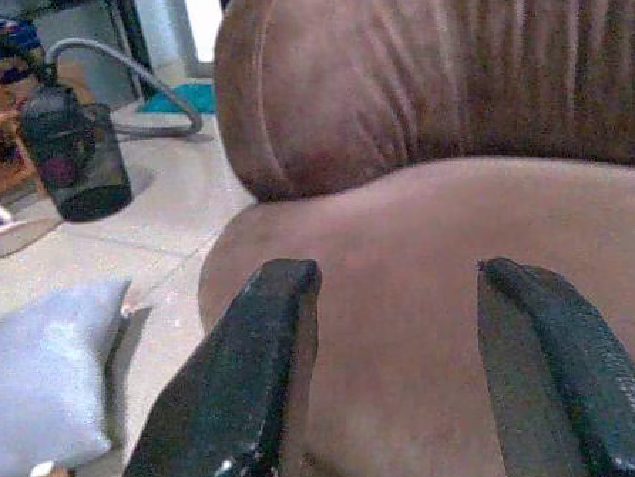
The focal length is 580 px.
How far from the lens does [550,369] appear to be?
6.7 centimetres

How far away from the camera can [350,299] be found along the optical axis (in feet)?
1.649

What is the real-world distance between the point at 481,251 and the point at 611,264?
0.361ft

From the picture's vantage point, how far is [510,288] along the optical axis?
3.44 inches

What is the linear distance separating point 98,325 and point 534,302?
38.69 inches

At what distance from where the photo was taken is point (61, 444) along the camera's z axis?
81.1 cm

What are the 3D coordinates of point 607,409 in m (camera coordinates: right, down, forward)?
(0.031, 0.018, 0.060)

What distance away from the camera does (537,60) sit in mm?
688

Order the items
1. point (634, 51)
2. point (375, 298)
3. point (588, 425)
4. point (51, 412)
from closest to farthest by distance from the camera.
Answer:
point (588, 425)
point (375, 298)
point (634, 51)
point (51, 412)

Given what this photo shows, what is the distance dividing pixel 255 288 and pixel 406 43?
0.684 m

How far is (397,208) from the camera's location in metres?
0.621

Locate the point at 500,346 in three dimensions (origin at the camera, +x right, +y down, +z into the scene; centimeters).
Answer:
(2.9, 1.7, 9.1)

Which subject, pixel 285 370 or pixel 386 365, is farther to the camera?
pixel 386 365

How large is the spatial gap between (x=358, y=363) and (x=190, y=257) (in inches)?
36.52

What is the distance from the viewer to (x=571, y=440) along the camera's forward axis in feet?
0.198

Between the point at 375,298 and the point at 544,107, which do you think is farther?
the point at 544,107

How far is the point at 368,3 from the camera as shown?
0.691 metres

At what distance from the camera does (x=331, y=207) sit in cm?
66.0

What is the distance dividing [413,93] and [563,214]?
258 mm

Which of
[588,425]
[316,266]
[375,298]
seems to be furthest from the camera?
[375,298]

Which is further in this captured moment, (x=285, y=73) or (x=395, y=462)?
(x=285, y=73)

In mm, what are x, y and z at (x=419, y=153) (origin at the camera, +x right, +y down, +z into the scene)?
(136, -113, 763)

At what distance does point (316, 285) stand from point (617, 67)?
0.688 metres
